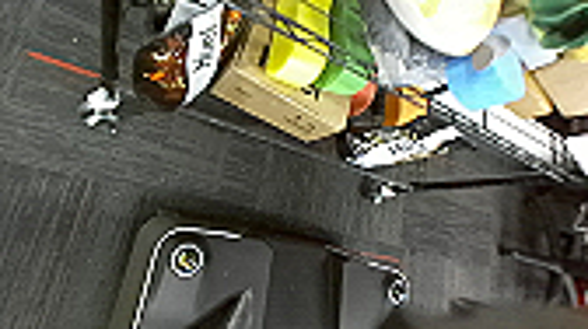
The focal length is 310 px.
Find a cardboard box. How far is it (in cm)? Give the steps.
Pixel: (309, 117)
Edges: (233, 56), (341, 128)
Span in pixels = √((341 - 233)² + (128 - 56)²) = 130 px
True span ≈ 25.2 cm
Depth = focal length · true span / span in pixels = 310 · 25.2 / 130 = 60.1 cm
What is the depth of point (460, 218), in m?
1.36
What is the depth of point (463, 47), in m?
0.37
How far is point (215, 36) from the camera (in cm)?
50.1
